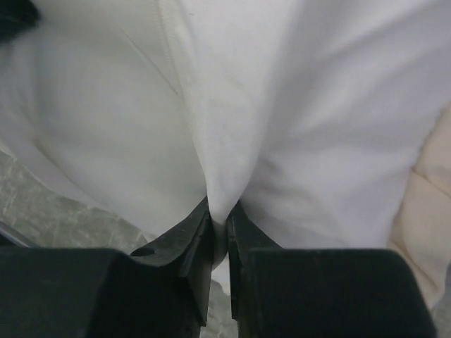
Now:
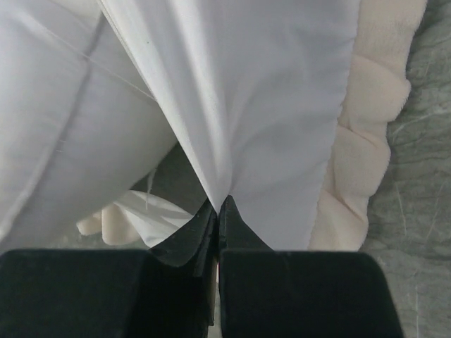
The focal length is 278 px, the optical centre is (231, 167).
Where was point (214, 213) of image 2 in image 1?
on the gripper
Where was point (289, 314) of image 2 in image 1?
on the gripper
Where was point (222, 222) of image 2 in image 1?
on the gripper
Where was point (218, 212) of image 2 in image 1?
on the gripper
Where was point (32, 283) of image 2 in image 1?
on the gripper
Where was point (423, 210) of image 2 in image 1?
out of view
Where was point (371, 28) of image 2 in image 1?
out of view
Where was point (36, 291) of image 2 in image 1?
on the gripper
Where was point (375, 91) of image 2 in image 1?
out of view
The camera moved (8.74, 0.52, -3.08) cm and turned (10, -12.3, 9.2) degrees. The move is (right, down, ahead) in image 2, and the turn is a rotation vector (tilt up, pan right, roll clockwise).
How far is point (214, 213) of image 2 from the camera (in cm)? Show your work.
In image 1: it moves with the camera, so can't triangulate
Estimated depth ≈ 11.3 cm
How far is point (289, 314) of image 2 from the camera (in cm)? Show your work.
In image 1: it moves with the camera, so can't triangulate
Estimated depth ≈ 2.9 cm
